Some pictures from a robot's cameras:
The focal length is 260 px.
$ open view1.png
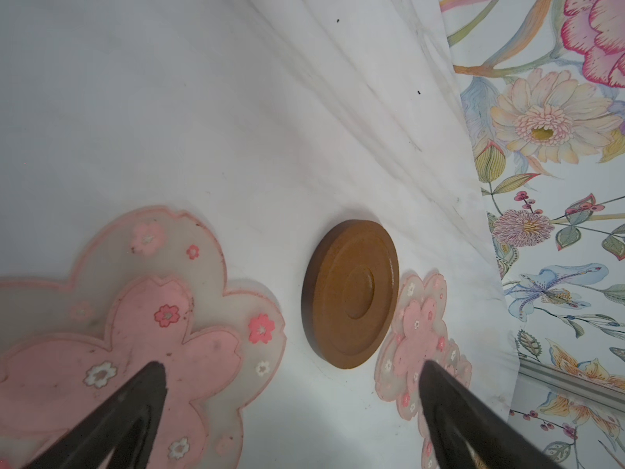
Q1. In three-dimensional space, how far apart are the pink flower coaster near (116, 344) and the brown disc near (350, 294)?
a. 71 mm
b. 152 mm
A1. b. 152 mm

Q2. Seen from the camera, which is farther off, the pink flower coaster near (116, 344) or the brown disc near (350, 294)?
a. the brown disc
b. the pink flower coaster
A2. a. the brown disc

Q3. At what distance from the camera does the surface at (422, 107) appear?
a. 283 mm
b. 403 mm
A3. a. 283 mm

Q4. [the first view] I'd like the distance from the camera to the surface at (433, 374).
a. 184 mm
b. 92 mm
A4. b. 92 mm

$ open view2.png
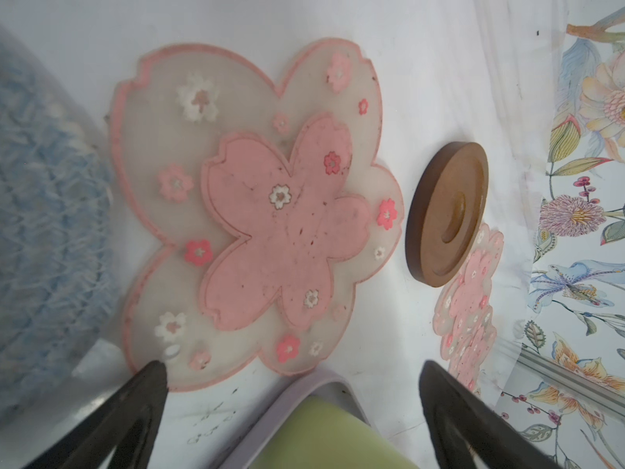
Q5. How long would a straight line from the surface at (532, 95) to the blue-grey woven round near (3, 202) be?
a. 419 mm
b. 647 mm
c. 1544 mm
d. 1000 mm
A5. a. 419 mm

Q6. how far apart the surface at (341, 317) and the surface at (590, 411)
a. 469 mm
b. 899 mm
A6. b. 899 mm

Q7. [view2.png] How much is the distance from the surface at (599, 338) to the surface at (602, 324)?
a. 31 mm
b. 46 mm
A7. b. 46 mm

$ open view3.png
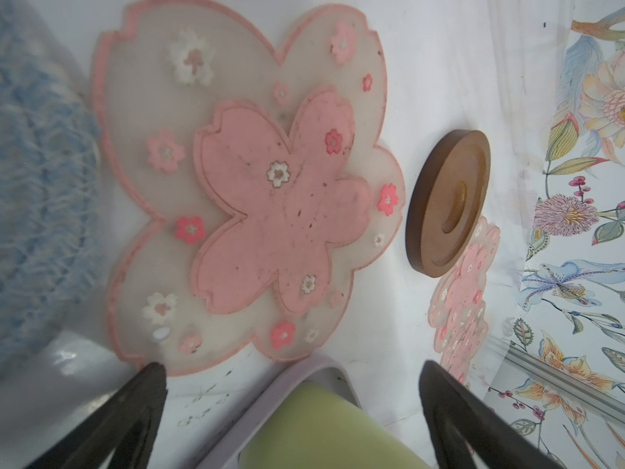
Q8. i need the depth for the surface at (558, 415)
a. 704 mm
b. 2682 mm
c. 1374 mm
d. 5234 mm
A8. a. 704 mm

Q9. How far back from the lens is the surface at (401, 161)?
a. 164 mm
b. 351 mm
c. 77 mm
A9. a. 164 mm

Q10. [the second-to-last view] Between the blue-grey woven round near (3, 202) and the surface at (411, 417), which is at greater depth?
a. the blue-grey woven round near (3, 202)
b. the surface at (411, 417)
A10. b. the surface at (411, 417)

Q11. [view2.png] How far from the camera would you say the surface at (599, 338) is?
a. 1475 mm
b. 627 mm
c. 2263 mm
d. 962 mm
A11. b. 627 mm

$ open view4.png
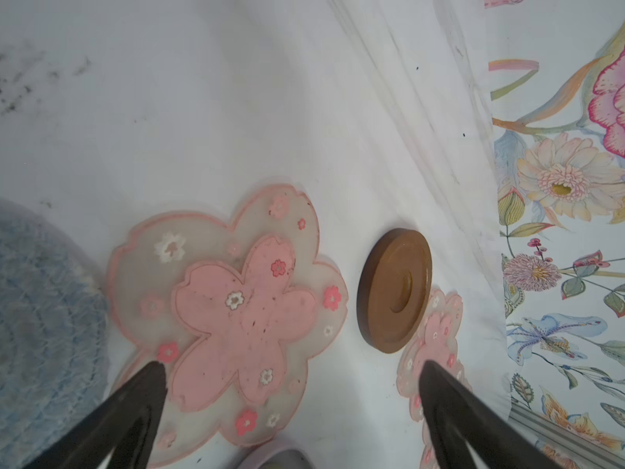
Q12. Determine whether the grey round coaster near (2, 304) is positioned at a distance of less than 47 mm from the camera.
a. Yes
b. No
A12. b. No

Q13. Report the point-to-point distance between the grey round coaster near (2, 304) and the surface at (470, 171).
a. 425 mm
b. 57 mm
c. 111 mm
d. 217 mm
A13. a. 425 mm

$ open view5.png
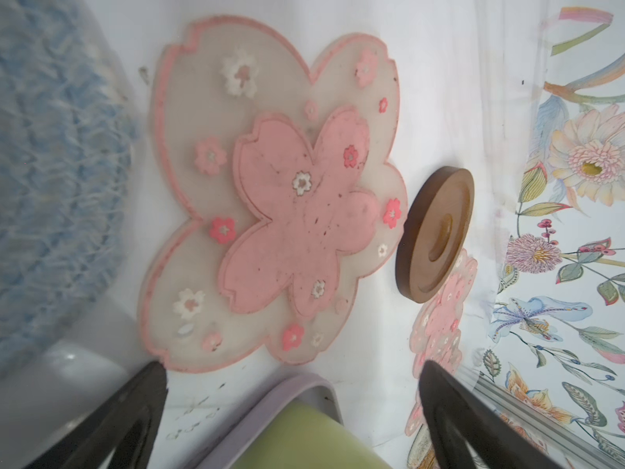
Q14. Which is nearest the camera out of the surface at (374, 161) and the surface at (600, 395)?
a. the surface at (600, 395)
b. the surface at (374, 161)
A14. b. the surface at (374, 161)

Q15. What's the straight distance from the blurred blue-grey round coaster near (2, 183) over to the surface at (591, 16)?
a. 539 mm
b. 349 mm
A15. a. 539 mm

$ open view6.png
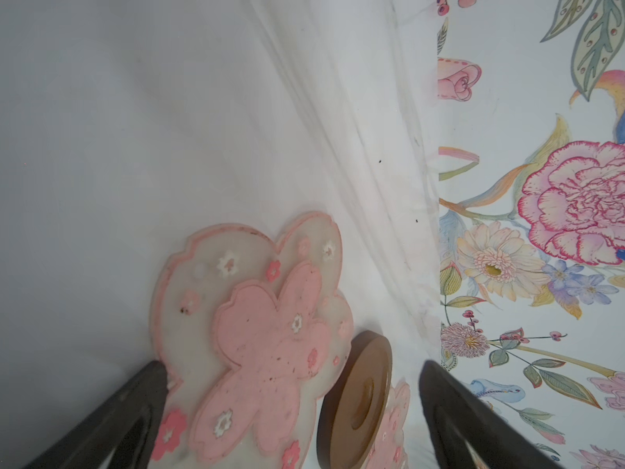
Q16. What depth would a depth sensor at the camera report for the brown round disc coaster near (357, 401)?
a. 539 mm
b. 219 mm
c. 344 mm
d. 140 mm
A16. b. 219 mm

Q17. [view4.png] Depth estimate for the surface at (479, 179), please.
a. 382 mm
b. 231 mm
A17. a. 382 mm

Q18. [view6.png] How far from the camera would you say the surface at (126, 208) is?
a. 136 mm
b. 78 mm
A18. b. 78 mm

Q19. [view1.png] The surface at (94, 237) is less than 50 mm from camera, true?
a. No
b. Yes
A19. a. No

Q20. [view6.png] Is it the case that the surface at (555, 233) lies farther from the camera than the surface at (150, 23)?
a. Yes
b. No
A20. a. Yes

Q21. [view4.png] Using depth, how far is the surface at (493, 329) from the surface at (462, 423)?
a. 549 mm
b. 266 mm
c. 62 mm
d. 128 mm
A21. a. 549 mm

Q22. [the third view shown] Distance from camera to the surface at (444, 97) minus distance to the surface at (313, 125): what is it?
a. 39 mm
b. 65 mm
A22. b. 65 mm

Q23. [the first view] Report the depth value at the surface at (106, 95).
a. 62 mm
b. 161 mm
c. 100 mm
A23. c. 100 mm

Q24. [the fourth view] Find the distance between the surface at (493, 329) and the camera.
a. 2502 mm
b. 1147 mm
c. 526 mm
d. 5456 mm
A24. c. 526 mm

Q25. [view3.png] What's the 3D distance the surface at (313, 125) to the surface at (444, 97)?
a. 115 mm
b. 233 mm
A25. a. 115 mm

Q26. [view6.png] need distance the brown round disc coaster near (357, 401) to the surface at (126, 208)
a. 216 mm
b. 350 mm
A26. a. 216 mm

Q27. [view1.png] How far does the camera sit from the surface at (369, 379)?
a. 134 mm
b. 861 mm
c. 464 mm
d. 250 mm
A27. d. 250 mm

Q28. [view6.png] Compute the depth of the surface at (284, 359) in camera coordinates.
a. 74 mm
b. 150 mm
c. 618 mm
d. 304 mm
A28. b. 150 mm

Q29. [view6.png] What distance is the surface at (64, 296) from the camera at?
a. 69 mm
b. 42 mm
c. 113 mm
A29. a. 69 mm

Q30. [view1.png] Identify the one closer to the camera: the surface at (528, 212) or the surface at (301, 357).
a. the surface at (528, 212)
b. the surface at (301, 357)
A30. b. the surface at (301, 357)

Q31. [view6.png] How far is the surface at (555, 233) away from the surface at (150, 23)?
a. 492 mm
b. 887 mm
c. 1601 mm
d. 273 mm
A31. a. 492 mm

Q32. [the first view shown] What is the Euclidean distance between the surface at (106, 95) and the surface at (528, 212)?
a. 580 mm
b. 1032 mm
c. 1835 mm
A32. a. 580 mm

